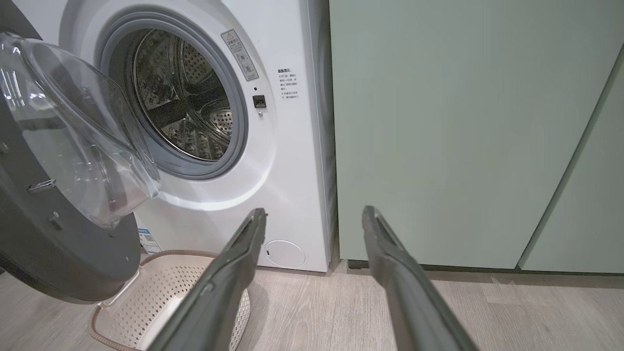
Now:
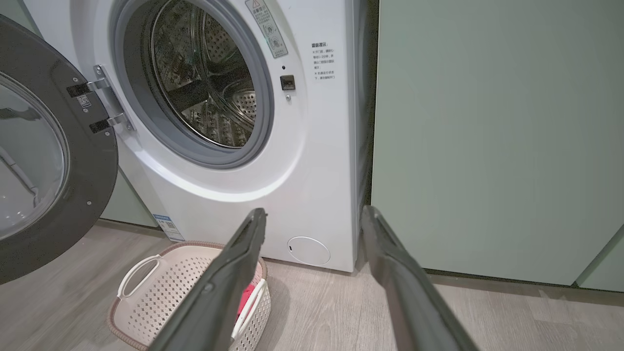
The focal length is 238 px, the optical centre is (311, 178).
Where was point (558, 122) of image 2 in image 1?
[478, 128]
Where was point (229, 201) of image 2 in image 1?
[208, 210]
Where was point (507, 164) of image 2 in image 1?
[443, 164]
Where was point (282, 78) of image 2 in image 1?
[254, 97]
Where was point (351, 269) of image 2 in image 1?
[325, 269]
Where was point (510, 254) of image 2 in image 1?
[458, 243]
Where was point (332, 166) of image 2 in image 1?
[301, 173]
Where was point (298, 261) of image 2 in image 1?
[276, 265]
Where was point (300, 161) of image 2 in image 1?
[272, 169]
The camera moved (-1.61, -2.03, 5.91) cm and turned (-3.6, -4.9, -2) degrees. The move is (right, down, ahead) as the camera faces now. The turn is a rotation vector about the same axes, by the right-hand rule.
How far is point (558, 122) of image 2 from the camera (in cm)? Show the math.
Match in image 1: (478, 128)
Lens distortion: too large to triangulate
Depth by eye ≈ 30.3 cm
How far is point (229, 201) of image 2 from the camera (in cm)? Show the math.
Match in image 1: (208, 210)
Lens distortion: small
Without the rotation = (208, 210) rotated by (3.6, 4.9, 2) degrees = (231, 191)
Disparity in y = 191 - 201 = -10 px
Pixels from centre = 191 - 178 = 13 px
Depth = (focal length * move down - pixels from centre * move ahead) / disparity = (238 * (-2.03) - 13 * 5.91) / (-10) = (-483.14 - 76.83) / (-10) = -559.97 / (-10) = 56.0 cm
